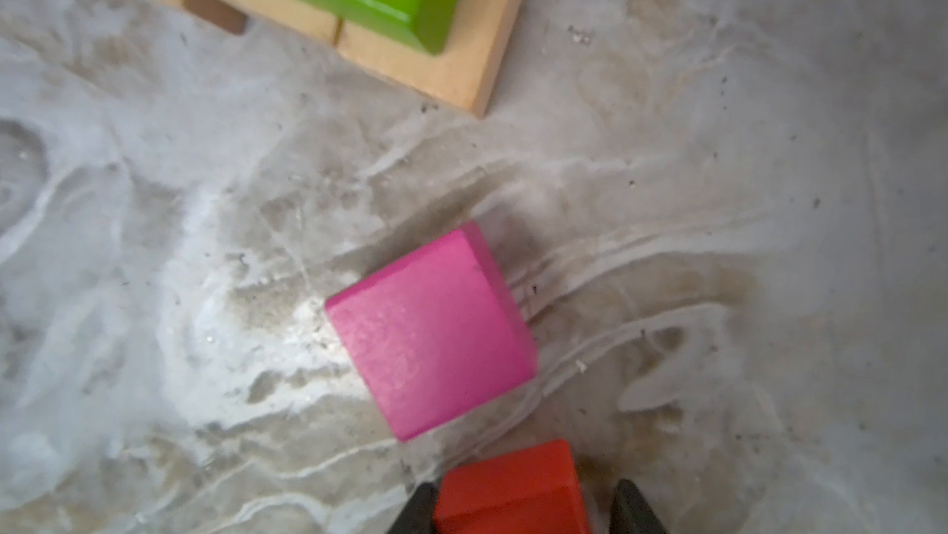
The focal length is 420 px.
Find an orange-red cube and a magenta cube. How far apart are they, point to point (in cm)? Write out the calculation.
Orange-red cube: at (512, 524), depth ≈ 8.3 cm
Magenta cube: at (429, 324), depth ≈ 7.7 cm
Offset in the image plane ≈ 4.0 cm
Depth offset = 8.3 − 7.7 = 0.6 cm
Total distance = √(offset in the image plane² + depth offset²) = √(4.0² + 0.6²) = 4.0 cm
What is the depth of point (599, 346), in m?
0.092
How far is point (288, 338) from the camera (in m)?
0.094
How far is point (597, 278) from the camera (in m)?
0.090
